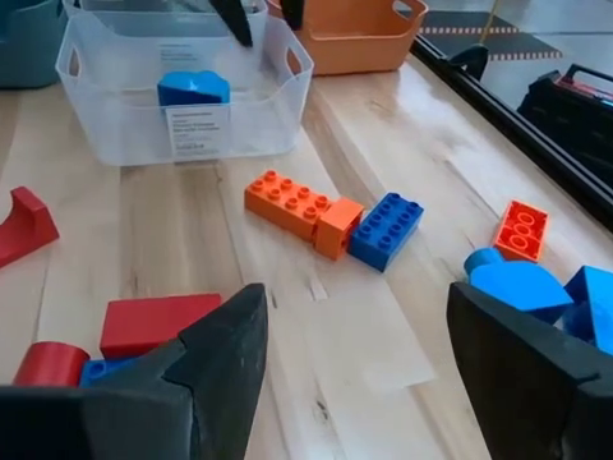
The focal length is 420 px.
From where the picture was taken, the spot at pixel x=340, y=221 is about 292 mm away.
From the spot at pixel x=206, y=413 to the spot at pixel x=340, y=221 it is 233 mm.
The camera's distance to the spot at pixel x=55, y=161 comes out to 352 mm.
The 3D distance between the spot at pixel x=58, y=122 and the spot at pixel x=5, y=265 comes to 178 mm.
